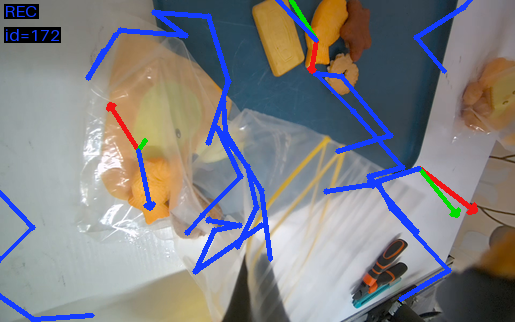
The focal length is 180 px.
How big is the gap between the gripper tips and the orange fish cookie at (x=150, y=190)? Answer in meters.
approx. 0.11 metres
